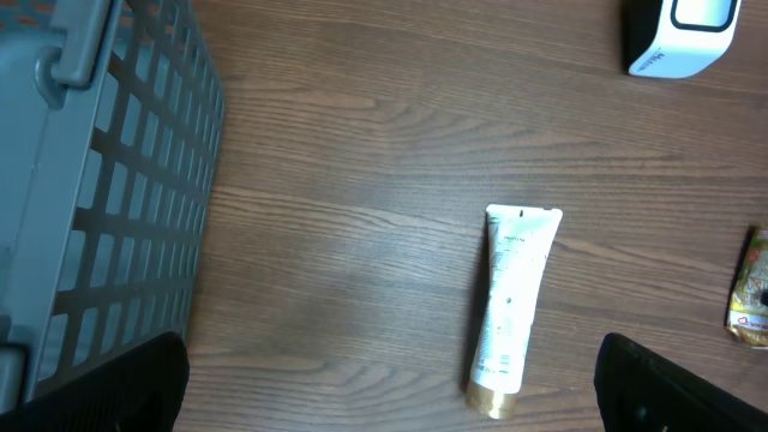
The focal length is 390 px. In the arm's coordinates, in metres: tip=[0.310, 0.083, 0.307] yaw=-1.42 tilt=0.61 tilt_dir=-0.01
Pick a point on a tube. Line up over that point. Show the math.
Tube: at (521, 226)
Where the gripper would land: (349, 291)
Gap right in the picture ~ 0.173 m
Gap up in the picture ~ 0.069 m
Picture right, in the arm's axes = (cos(yaw), sin(yaw)) = (cos(-1.42), sin(-1.42)) = (0.150, -0.989)
Picture up, in the arm's axes = (-sin(yaw), cos(yaw)) = (0.989, 0.150)
Move = gap right * picture right + gap up * picture up = 0.173 * (0.150, -0.989) + 0.069 * (0.989, 0.150) = (0.094, -0.161) m
Target = tip + move = (0.310, 0.083) + (0.094, -0.161) = (0.404, -0.078) m
Length of the move = sqrt(0.094**2 + (-0.161)**2) = 0.186 m
Lined up before moving (within 0.02 m)? 0.186 >= 0.02, so no
